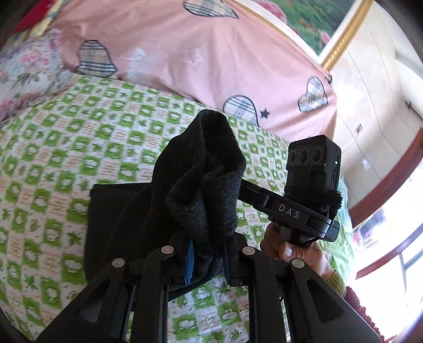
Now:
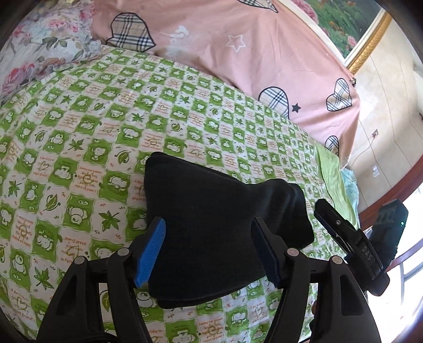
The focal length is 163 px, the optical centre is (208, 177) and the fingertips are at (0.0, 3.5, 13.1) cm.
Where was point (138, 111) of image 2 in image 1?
[98, 141]
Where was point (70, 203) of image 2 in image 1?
[46, 225]
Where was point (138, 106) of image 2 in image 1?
[98, 136]
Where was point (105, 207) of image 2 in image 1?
[71, 228]
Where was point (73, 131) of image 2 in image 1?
[47, 165]
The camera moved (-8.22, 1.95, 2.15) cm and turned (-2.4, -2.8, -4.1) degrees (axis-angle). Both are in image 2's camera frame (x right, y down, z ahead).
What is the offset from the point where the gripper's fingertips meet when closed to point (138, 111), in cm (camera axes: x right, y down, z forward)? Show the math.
In image 1: (98, 141)
Lens distortion: too large to triangulate
Depth by eye ≈ 27.2 cm
Right of the camera ≈ -13.4 cm
Down from the camera ≈ -12.6 cm
Offset = (right, down, depth) - fingertips = (-13.4, -12.6, 27.2) - (0.0, 3.5, 13.1) = (-13.4, -16.1, 14.1) cm
Between the fingers? no
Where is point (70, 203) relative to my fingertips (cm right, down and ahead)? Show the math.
In image 1: (46, 225)
Lens distortion: too large to triangulate
Depth by eye ≈ 14.3 cm
Right of the camera ≈ -16.7 cm
Down from the camera ≈ 3.1 cm
Offset = (right, down, depth) - fingertips = (-16.7, 3.1, 14.3) - (0.0, 3.5, 13.1) = (-16.7, -0.4, 1.2) cm
Between the fingers? no
